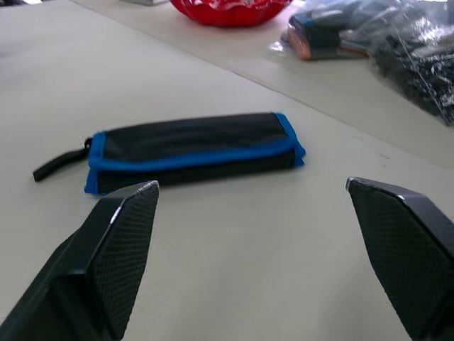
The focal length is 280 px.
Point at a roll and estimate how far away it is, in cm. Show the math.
Location: (191, 150)
Edges: (34, 171), (295, 135)
Size in pixels = √((295 - 34)² + (171 - 135)²) = 263 px
True size ≈ 19.9 cm
Depth = focal length × true size / size in pixels = 280 × 19.9 / 263 = 21.2 cm
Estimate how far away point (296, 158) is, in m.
0.21
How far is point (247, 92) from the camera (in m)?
0.31
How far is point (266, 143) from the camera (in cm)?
21.3
